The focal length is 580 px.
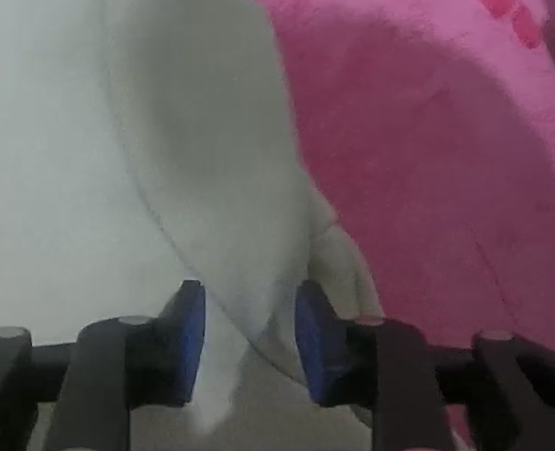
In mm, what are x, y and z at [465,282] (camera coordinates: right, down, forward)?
(89, 28, 267)

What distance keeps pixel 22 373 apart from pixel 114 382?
0.019 m

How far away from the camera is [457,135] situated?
293 millimetres

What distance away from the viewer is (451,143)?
29.0 centimetres

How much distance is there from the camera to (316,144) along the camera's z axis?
0.254 m

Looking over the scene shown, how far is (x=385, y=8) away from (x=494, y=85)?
0.080 meters

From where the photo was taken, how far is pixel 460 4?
33.1 cm

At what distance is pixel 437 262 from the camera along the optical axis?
0.264 metres

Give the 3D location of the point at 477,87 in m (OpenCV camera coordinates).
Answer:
(0.114, -0.076, 0.313)

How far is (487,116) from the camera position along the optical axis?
30.9cm

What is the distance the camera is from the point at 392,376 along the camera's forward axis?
87mm

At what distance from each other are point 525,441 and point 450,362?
0.031 metres

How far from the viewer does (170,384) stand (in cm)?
10.0

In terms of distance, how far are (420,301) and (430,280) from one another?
0.011m

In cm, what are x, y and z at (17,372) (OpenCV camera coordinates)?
(-4.2, 2.5, 8.7)

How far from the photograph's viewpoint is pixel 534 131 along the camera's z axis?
323mm
